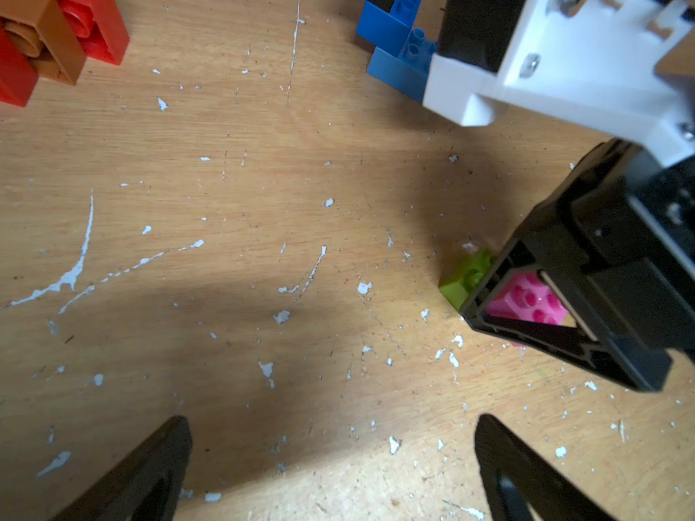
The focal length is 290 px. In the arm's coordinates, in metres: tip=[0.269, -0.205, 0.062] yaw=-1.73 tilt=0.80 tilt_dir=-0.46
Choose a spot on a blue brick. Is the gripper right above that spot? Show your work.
Blue brick: at (401, 71)
Going straight down, the gripper lands at: (294, 403)
Gap right in the picture: about 0.066 m
Gap up in the picture: about 0.197 m
Picture right, in the arm's axes = (cos(yaw), sin(yaw)) = (cos(-1.73), sin(-1.73)) = (-0.159, -0.987)
Picture up, in the arm's axes = (-sin(yaw), cos(yaw)) = (0.987, -0.159)
Move = gap right * picture right + gap up * picture up = 0.066 * (-0.159, -0.987) + 0.197 * (0.987, -0.159) = (0.184, -0.096) m
New position = tip + move = (0.269, -0.205) + (0.184, -0.096) = (0.453, -0.301) m
Length of the move = sqrt(0.184^2 + (-0.096)^2) = 0.208 m
Lined up (within 0.02 m)? 0.208 >= 0.02, so no
